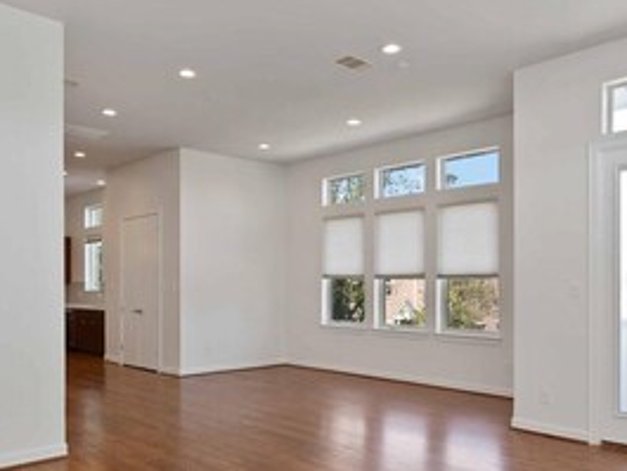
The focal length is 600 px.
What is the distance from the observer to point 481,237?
283 inches

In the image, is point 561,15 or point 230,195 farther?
point 230,195

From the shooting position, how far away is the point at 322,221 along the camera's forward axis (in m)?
8.96

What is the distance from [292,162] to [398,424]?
5.19m

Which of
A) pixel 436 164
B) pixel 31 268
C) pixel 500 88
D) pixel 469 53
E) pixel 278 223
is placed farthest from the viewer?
pixel 278 223

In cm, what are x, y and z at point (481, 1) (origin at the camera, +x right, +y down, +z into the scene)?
(112, -153, 423)

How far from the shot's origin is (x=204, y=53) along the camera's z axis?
5128 millimetres

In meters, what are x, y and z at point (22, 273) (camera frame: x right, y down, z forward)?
(-2.02, 0.28, 4.17)

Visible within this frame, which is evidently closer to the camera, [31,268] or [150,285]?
[31,268]

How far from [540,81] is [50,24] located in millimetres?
3868

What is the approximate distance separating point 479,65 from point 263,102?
2.22 metres

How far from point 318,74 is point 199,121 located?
2010 millimetres

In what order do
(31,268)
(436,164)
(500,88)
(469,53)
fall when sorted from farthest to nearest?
(436,164) → (500,88) → (469,53) → (31,268)

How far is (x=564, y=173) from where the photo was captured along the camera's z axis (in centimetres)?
500

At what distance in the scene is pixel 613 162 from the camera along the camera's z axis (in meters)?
4.76

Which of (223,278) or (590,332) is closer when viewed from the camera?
(590,332)

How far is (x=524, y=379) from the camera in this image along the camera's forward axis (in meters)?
5.12

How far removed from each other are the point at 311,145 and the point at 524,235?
3893mm

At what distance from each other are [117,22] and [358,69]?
6.80 ft

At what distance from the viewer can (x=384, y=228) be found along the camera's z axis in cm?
819

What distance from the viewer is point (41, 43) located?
442 centimetres

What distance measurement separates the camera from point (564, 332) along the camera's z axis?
4.88m

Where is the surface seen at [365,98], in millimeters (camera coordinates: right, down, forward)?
(532, -1361, 6354)
